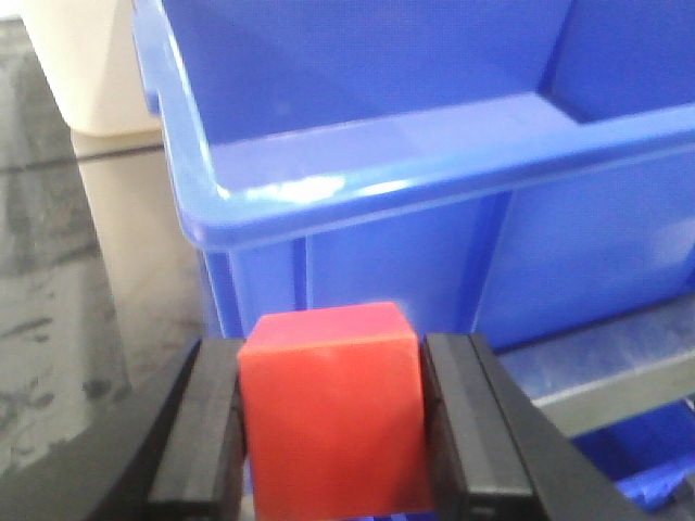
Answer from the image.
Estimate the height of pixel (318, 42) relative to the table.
around 9.2 cm

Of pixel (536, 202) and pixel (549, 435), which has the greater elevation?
pixel (549, 435)

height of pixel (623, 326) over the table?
around 0.0 cm

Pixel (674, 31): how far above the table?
around 10.6 cm

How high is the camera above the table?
around 28.9 cm

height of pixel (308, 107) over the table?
around 2.7 cm

